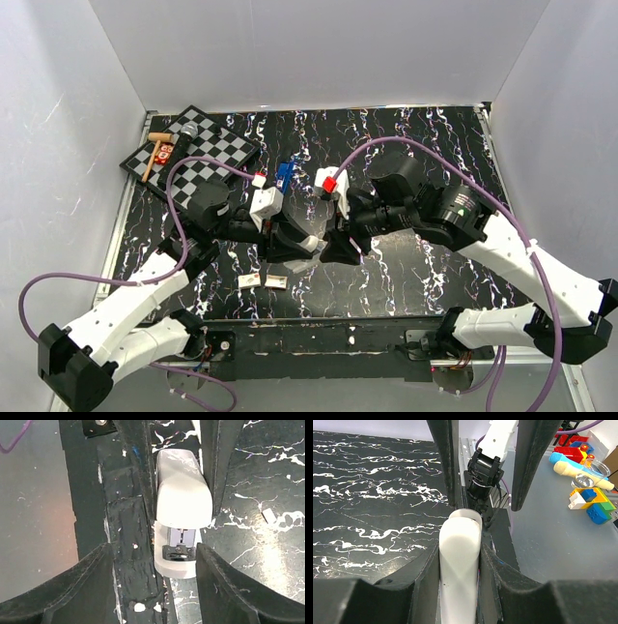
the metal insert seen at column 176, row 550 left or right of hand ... right
